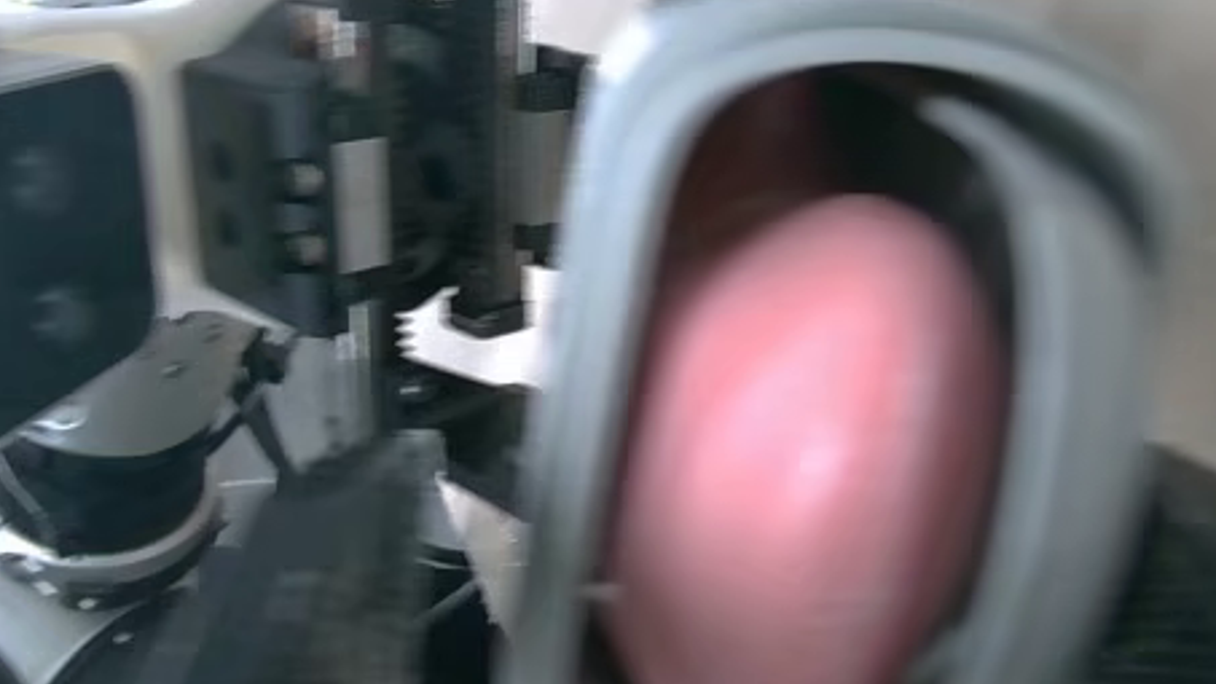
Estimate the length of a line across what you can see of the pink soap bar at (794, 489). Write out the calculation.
True span ≈ 2.4 cm
Opposite edges: (628, 446), (978, 537)
Span in pixels = √((978 − 628)² + (537 − 446)²) = 362 px
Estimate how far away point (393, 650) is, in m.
0.074
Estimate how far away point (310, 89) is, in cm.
13.0
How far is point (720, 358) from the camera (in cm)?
7.0
